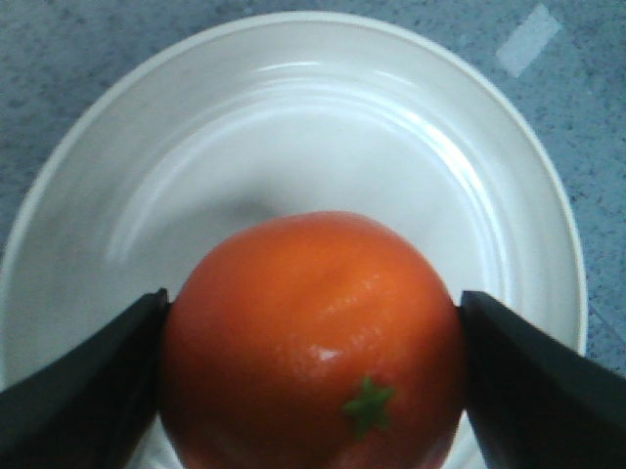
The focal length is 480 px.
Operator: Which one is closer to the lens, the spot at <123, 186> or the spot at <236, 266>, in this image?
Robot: Between the spot at <123, 186> and the spot at <236, 266>, the one closer to the camera is the spot at <236, 266>.
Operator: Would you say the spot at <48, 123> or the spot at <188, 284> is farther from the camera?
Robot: Between the spot at <48, 123> and the spot at <188, 284>, the greater distance from the camera belongs to the spot at <48, 123>.
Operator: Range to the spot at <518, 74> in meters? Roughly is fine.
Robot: The z-distance from the camera to the spot at <518, 74> is 0.22 m.
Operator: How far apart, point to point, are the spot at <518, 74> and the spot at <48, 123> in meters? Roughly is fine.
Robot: distance from the spot at <518, 74> to the spot at <48, 123> is roughly 0.19 m
